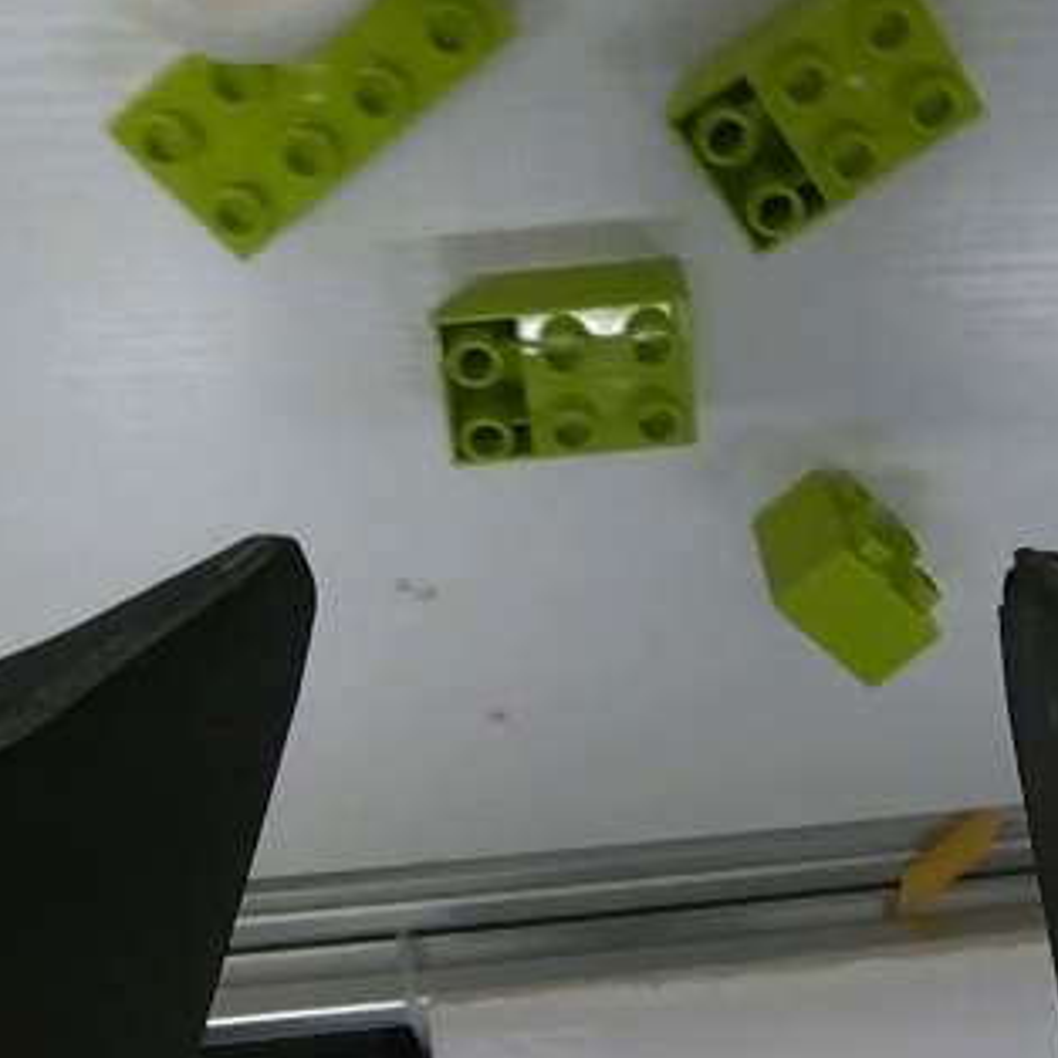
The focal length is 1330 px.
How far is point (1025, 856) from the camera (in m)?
0.349
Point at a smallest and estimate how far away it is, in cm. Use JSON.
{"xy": [846, 576], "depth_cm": 25.9}
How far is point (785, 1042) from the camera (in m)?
0.364
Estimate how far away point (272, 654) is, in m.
0.137
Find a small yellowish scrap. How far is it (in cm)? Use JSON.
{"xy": [948, 856], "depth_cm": 34.6}
